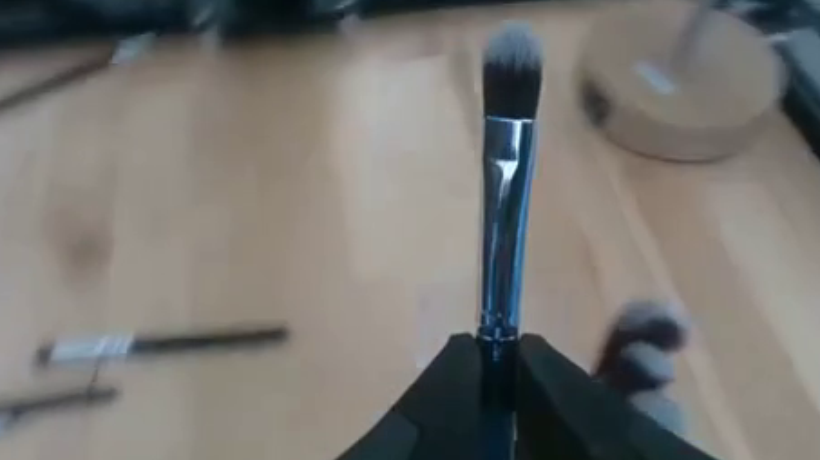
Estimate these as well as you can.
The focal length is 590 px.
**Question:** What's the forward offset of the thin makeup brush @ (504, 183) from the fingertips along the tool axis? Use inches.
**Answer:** 0.3 in

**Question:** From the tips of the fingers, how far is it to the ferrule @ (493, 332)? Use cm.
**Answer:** 0.9 cm

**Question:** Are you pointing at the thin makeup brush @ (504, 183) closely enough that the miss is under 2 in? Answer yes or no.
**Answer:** yes

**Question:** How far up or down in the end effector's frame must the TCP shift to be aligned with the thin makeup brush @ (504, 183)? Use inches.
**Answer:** 1.3 in up

